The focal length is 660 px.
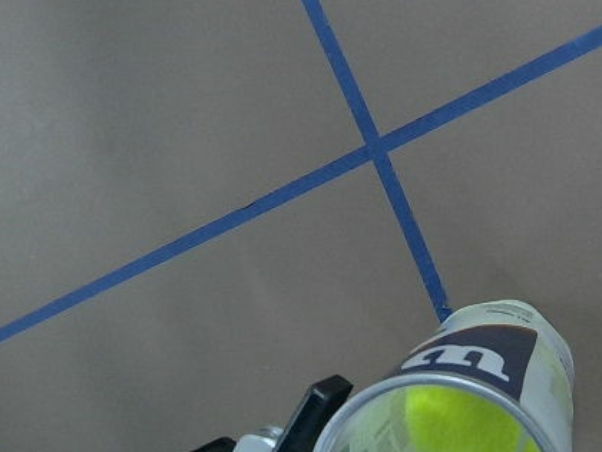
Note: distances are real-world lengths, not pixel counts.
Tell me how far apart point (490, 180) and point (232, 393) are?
0.221 metres

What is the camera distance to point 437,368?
20.1cm

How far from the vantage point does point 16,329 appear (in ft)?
1.711

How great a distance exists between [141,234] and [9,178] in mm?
126

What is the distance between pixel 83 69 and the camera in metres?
0.486

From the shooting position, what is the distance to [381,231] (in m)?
0.403

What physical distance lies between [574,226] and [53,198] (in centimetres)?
36.3

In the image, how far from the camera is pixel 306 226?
423 mm

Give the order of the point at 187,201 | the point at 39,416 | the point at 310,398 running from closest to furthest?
the point at 310,398 < the point at 187,201 < the point at 39,416

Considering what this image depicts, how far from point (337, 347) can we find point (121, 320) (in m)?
0.167

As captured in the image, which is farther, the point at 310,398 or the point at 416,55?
the point at 416,55

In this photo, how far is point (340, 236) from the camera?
0.414 metres

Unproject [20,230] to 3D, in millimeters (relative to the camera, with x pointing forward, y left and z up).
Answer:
(515, 214, -4)

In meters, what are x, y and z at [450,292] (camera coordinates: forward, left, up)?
(0.388, -0.088, -0.039)

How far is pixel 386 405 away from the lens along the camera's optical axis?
214 millimetres

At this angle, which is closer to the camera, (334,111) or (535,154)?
(535,154)

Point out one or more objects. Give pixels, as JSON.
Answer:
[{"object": "tennis ball", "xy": [475, 434]}]

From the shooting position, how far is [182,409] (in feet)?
1.526
